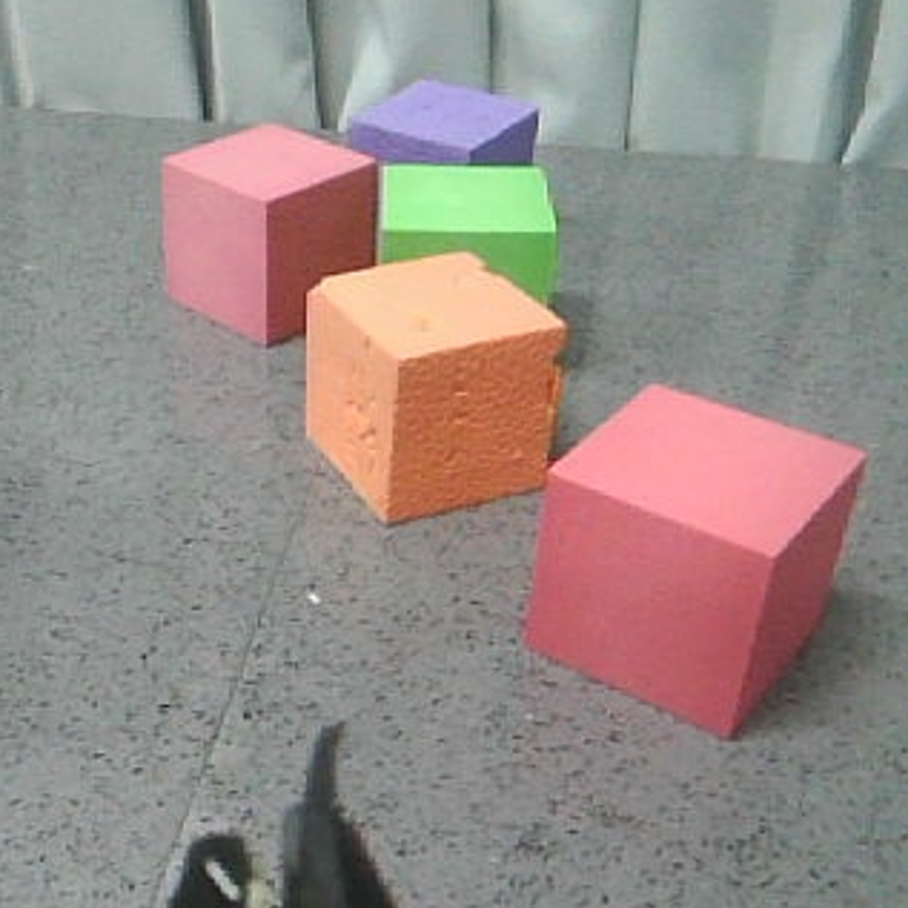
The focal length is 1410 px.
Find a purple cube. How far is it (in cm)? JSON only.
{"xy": [436, 121], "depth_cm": 58.4}
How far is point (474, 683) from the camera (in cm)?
39.0
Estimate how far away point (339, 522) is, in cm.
45.4
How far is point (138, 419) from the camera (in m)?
0.508
